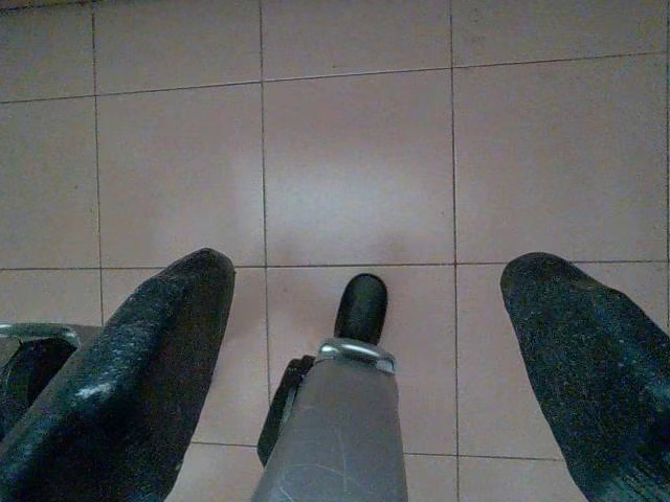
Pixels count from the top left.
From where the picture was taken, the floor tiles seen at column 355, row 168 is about 67 centimeters away.
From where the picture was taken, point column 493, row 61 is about 64 centimeters away.
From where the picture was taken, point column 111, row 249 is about 74 centimeters away.
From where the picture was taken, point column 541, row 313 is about 8 centimeters away.
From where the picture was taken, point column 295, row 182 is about 69 centimeters away.
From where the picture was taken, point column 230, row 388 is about 72 centimeters away.
